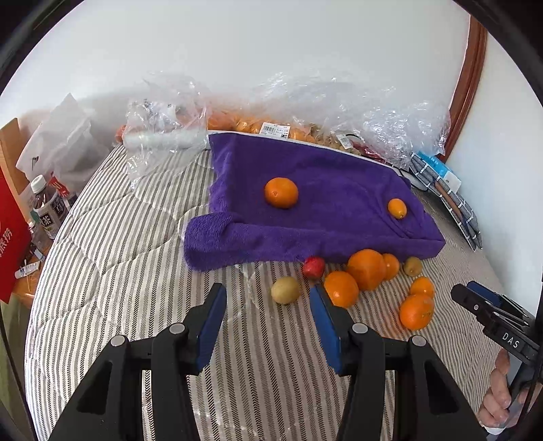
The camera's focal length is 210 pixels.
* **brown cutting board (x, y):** Not in view
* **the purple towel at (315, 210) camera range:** 264 mm
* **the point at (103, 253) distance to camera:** 167 mm
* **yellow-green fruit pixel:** (286, 289)
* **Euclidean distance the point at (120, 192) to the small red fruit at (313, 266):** 261 mm
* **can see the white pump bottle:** No
